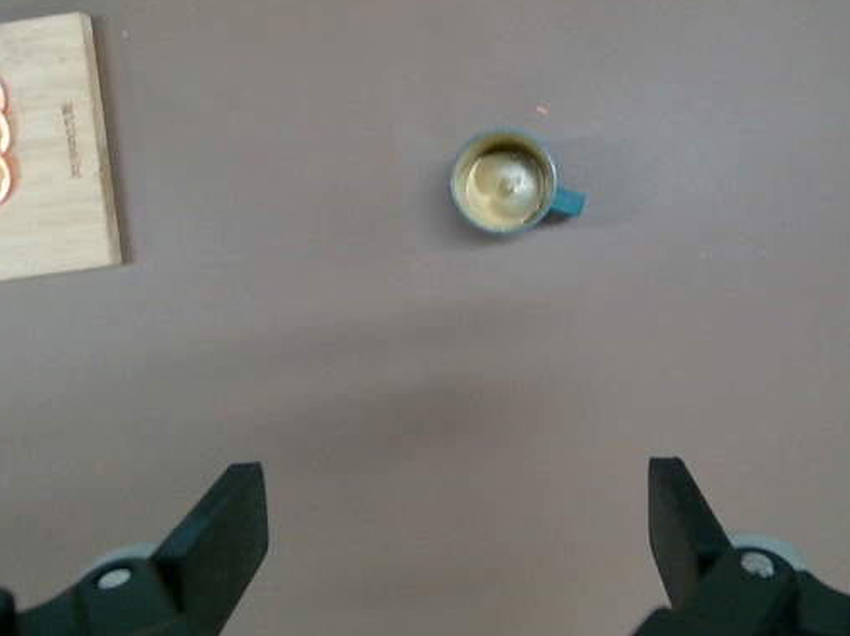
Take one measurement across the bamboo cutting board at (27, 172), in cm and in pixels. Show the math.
Actual size ~ 23.3 cm
Opposite edges: (9, 24), (40, 273)
Apparent size = sqrt((40 - 9)**2 + (273 - 24)**2) = 251 px
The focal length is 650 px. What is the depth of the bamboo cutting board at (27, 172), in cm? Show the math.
Depth = focal length * actual size / apparent size = 650 * 23.3 / 251 = 60.3 cm
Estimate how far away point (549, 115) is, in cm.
59.3
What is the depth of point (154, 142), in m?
0.610
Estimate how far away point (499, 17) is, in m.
0.593
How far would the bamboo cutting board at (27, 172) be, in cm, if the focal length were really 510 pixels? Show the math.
Depth = focal length * actual size / apparent size = 510 * 23.3 / 251 = 47.3 cm
